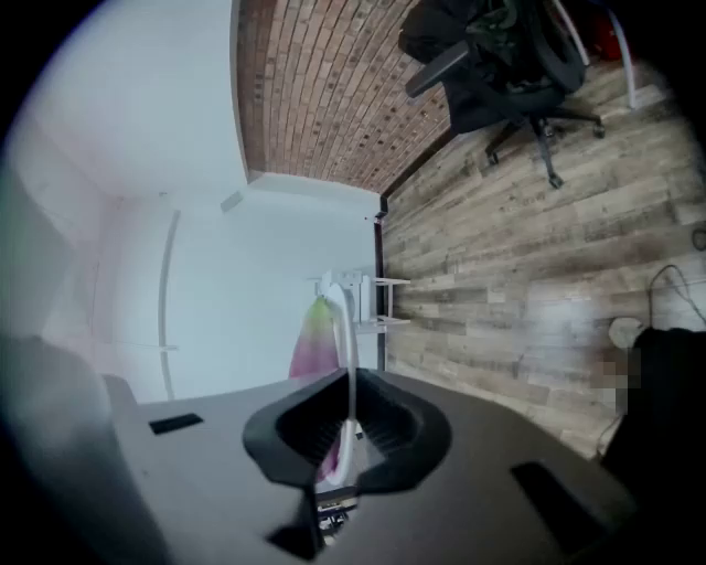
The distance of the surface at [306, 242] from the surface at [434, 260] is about 43.8 inches.
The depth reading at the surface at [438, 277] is 44.0 inches.
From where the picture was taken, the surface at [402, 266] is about 59.4 inches away.
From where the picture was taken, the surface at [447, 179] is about 39.9 inches away.
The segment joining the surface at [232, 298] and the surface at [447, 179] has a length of 75.2 inches.
